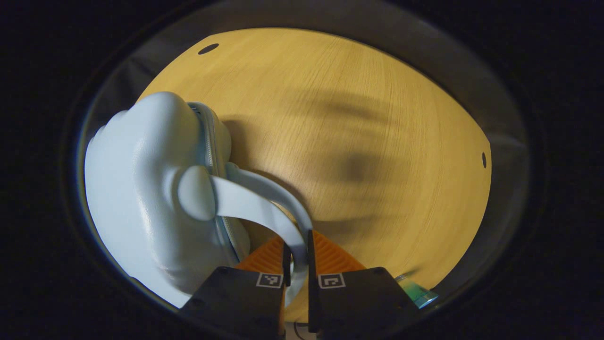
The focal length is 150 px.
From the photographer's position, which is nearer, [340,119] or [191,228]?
[191,228]

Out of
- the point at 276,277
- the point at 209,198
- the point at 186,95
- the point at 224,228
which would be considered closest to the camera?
the point at 276,277

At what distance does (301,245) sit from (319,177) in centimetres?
10.2

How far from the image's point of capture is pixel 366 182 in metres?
0.19

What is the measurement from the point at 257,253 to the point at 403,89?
36.4 cm

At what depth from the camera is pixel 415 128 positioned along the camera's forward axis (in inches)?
7.89

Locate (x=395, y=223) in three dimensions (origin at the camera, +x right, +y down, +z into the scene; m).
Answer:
(0.145, 0.090, 0.192)

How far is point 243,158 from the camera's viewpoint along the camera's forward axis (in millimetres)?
187

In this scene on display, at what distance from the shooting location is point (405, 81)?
0.20 meters

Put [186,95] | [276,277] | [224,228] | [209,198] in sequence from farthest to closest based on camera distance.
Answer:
[186,95], [224,228], [209,198], [276,277]

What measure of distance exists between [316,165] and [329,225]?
9.4 cm

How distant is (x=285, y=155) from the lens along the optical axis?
189 mm

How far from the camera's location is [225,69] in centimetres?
18.9

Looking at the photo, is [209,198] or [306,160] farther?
[306,160]

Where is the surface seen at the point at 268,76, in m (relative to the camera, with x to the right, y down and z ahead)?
(-0.055, -0.174, 0.192)

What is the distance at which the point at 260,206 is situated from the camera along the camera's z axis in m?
0.10

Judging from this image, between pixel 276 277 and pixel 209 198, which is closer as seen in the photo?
pixel 276 277

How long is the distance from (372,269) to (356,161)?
15.4cm

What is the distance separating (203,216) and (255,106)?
176mm

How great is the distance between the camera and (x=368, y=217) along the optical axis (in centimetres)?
19.1

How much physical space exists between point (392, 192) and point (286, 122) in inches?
7.48

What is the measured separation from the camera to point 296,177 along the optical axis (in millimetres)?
189

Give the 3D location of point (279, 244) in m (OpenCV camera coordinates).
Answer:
(-0.020, 0.070, 0.115)
